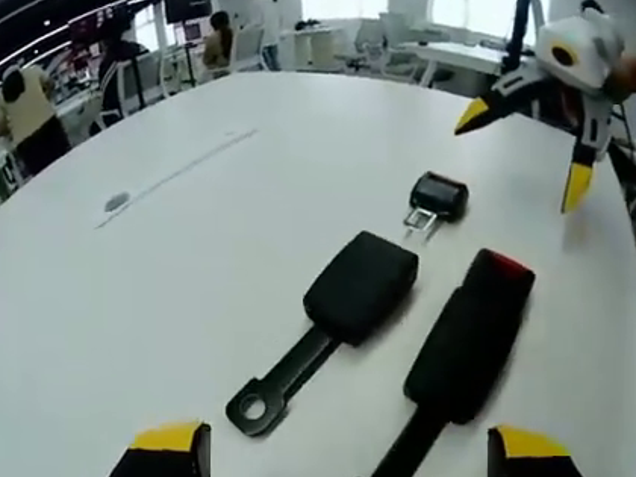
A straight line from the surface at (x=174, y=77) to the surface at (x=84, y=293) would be 315.4 centimeters long.
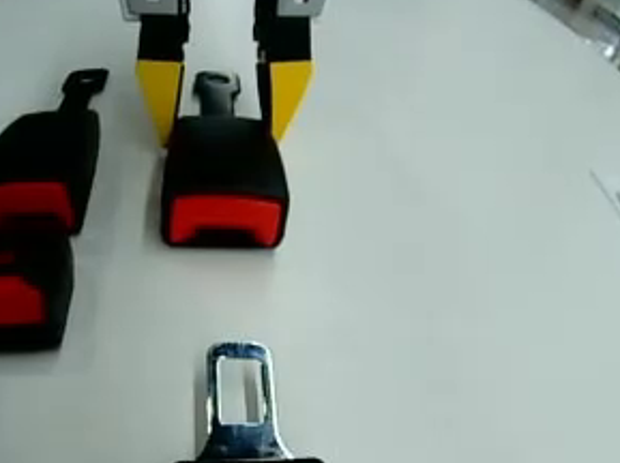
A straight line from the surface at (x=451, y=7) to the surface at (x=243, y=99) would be 51.6 centimeters long.
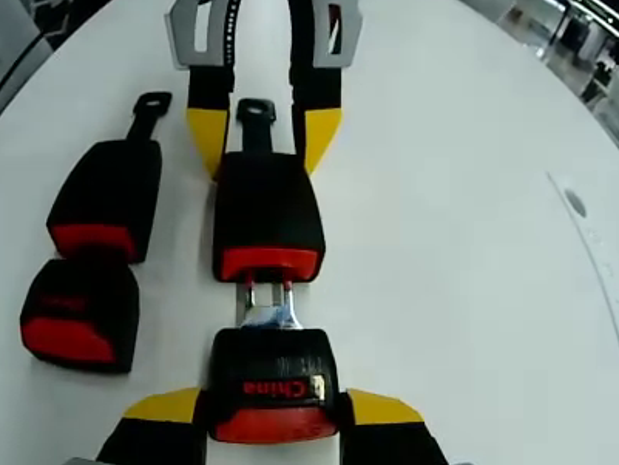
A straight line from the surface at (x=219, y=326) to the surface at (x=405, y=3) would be 81.5 centimeters long.
